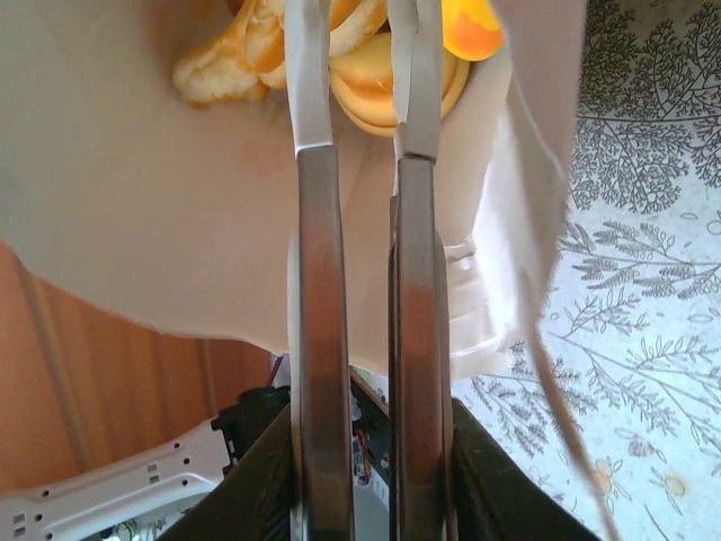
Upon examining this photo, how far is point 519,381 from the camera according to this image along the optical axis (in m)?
0.288

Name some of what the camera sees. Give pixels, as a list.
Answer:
- white paper bag (148, 215)
- fake bread (254, 51)

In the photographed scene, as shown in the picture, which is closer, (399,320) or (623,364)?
(399,320)

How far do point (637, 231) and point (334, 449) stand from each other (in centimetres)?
19.6

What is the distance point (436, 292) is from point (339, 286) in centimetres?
1.7

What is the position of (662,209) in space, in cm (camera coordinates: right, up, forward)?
(13.5, 2.9, 19.5)

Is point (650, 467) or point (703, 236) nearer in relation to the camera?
point (703, 236)

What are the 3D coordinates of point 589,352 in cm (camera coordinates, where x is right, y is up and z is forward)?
(12.5, -4.2, 23.9)

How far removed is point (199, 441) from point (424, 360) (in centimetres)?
40.6

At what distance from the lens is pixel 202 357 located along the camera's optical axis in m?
0.751

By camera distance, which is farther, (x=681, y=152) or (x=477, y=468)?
(x=681, y=152)

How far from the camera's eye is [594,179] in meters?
0.220

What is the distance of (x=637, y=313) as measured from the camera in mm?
213

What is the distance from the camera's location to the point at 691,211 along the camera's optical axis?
0.185 m

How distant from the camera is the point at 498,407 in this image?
311 millimetres

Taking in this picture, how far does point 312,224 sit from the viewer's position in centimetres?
7.6

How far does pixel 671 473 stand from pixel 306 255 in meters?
0.233

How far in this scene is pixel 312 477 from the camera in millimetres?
72
